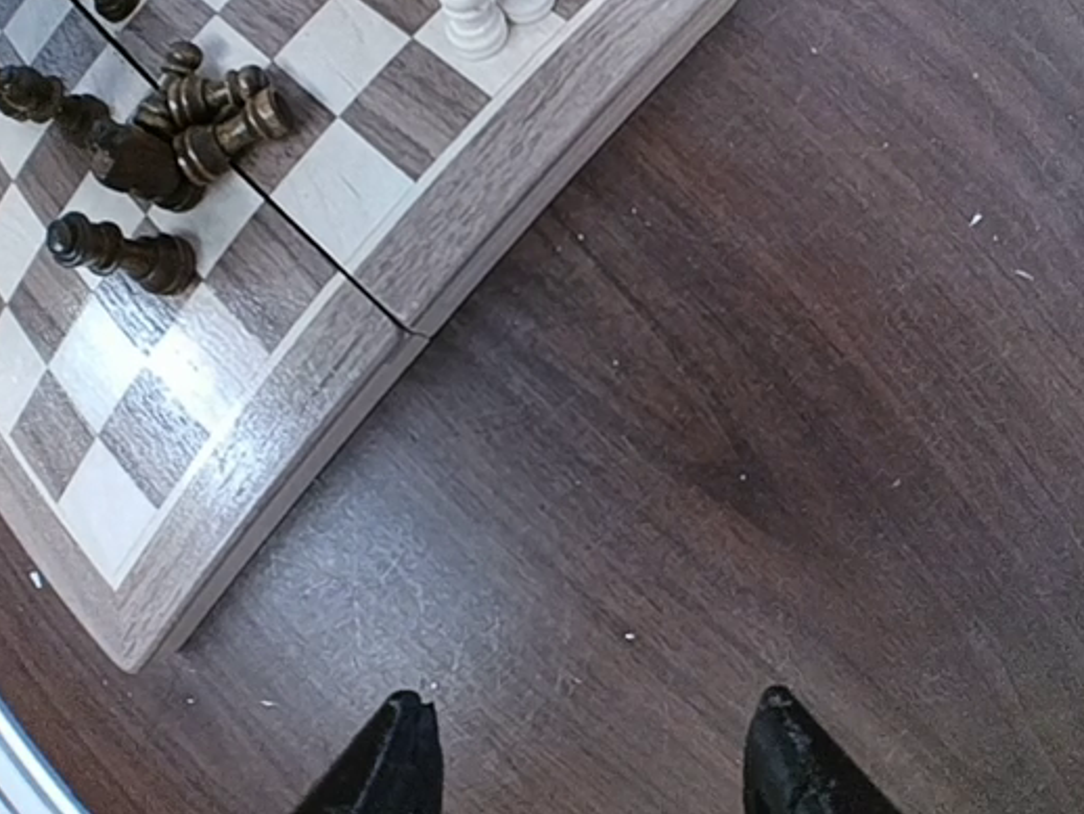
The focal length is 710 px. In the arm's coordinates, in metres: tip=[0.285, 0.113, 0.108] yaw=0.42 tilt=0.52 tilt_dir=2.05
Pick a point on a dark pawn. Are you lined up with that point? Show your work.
Dark pawn: at (160, 264)
Where the gripper would land: (600, 577)
Offset right in the picture ≈ -0.112 m
Offset up in the picture ≈ 0.084 m
Picture right, in the arm's axes = (cos(yaw), sin(yaw)) = (cos(0.42), sin(0.42)) = (0.913, 0.408)
Picture up, in the arm's axes = (-sin(yaw), cos(yaw)) = (-0.408, 0.913)
Move = offset right × picture right + offset up × picture up = -0.112 × (0.913, 0.408) + 0.084 × (-0.408, 0.913) = (-0.137, 0.031) m
New position = tip + move = (0.285, 0.113) + (-0.137, 0.031) = (0.148, 0.144) m
Length of the move = √((-0.137)² + 0.031²) = 0.140 m
Lined up (within 0.02 m)? 0.140 ≥ 0.02, so no
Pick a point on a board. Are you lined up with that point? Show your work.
Board: at (141, 432)
Where the gripper would land: (600, 577)
Offset right in the picture ≈ -0.129 m
Offset up in the picture ≈ 0.040 m
Picture right, in the arm's axes = (cos(yaw), sin(yaw)) = (cos(0.42), sin(0.42)) = (0.913, 0.408)
Picture up, in the arm's axes = (-sin(yaw), cos(yaw)) = (-0.408, 0.913)
Move = offset right × picture right + offset up × picture up = -0.129 × (0.913, 0.408) + 0.040 × (-0.408, 0.913) = (-0.134, -0.016) m
New position = tip + move = (0.285, 0.113) + (-0.134, -0.016) = (0.151, 0.097) m
Length of the move = √((-0.134)² + (-0.016)²) = 0.135 m
Lined up (within 0.02 m)? 0.135 ≥ 0.02, so no
